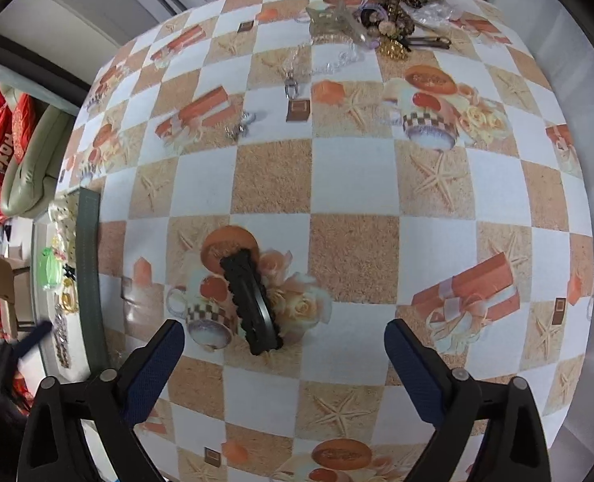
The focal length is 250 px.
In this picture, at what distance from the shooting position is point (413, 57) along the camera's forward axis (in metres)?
0.18

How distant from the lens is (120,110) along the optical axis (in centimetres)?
26.1

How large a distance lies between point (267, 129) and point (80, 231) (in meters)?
0.24

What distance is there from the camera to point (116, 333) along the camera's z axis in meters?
0.22

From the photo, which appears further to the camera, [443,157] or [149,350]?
[443,157]

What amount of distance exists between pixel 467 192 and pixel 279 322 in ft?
0.59

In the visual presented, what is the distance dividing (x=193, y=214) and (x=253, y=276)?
0.08 m

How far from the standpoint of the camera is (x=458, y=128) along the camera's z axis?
166 millimetres

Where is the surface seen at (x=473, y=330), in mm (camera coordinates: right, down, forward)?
(138, 66, 148)

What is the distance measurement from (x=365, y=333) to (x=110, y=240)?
0.28m

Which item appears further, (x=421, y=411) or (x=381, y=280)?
(x=381, y=280)

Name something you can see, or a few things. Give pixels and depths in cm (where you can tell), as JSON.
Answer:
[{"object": "black hair clip", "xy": [252, 304], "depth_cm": 18.0}, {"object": "chain", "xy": [323, 66]}]

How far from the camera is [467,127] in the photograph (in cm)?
16.5

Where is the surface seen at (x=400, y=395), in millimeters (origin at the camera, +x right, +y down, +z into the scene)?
(82, 117, 153)

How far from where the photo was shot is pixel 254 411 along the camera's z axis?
17.4cm

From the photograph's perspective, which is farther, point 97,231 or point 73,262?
point 97,231

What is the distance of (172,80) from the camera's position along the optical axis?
0.24 metres

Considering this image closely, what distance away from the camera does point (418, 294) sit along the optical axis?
162 mm
